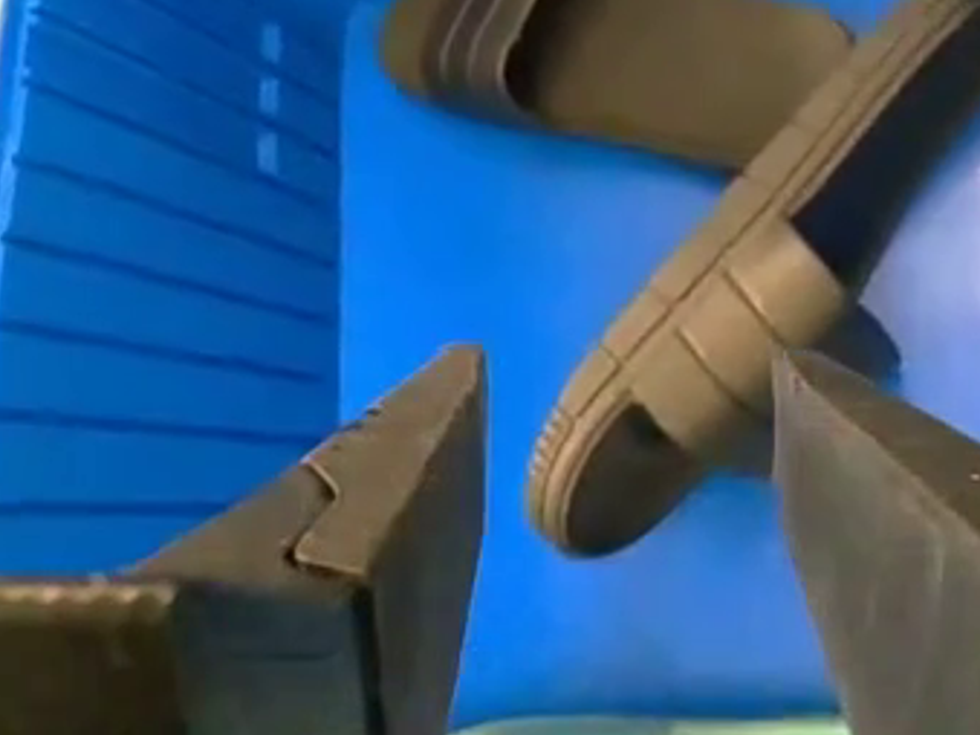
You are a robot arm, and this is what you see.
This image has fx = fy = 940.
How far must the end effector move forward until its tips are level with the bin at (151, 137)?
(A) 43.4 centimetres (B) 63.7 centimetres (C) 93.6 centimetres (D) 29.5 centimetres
D
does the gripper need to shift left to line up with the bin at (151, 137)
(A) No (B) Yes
B
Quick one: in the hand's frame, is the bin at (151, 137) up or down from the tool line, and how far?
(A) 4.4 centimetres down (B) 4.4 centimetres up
A
